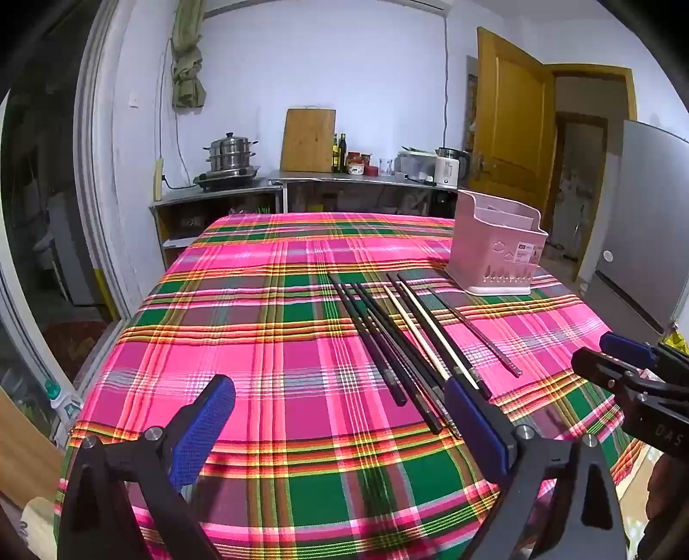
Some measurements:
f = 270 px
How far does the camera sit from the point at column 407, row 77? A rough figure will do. 1.3 m.
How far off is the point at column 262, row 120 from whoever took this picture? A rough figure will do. 1.3 m.
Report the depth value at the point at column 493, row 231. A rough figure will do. 0.3 m.
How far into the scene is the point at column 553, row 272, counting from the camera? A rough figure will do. 2.3 m.
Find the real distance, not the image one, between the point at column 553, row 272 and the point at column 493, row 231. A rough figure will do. 2.9 m.
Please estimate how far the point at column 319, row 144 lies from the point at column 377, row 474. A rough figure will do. 1.7 m.
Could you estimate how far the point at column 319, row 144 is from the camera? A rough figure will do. 1.4 m.
